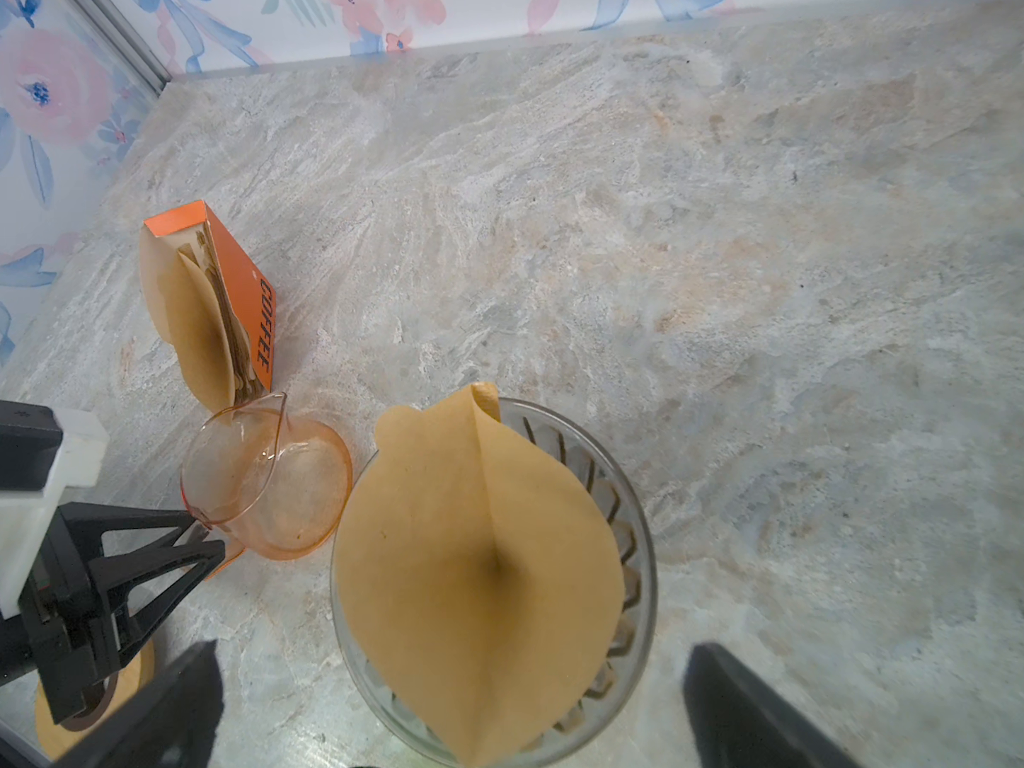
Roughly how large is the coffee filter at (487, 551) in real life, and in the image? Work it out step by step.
Physical size ≈ 8.5 cm
Edges: (368, 660), (573, 475)
Size in the image = √((573 - 368)² + (660 - 475)²) = 276 px
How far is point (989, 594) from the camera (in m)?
0.25
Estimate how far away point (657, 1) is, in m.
0.47
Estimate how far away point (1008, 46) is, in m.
0.35
